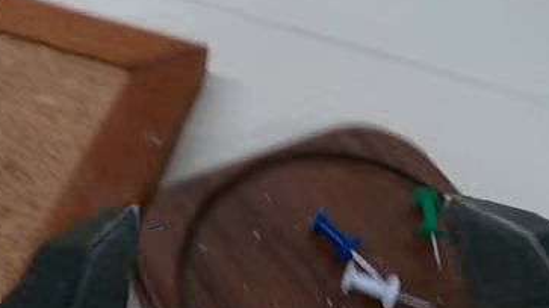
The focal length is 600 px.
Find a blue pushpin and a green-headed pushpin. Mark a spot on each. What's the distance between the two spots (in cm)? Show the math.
Blue pushpin: pixel (345, 245), depth: about 15.4 cm
Green-headed pushpin: pixel (427, 197), depth: about 16.7 cm
Offset in the image plane: about 2.8 cm
Depth offset = 16.7 - 15.4 = 1.3 cm
Distance = sqrt(offset in the image plane^2 + depth offset^2) = sqrt(2.8^2 + 1.3^2) = 3.1 cm
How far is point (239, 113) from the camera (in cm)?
19.4
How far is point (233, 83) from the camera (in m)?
0.203
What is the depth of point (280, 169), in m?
0.167
